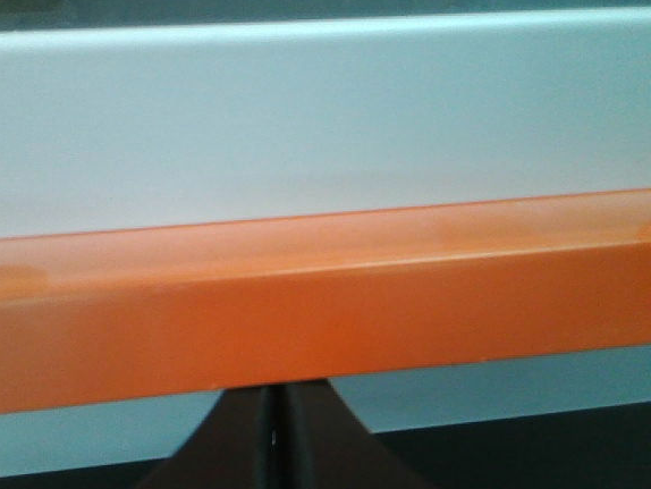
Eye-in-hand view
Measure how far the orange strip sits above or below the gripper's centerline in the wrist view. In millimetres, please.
Up: 25 mm.

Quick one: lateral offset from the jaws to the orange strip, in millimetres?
Left: 39 mm.

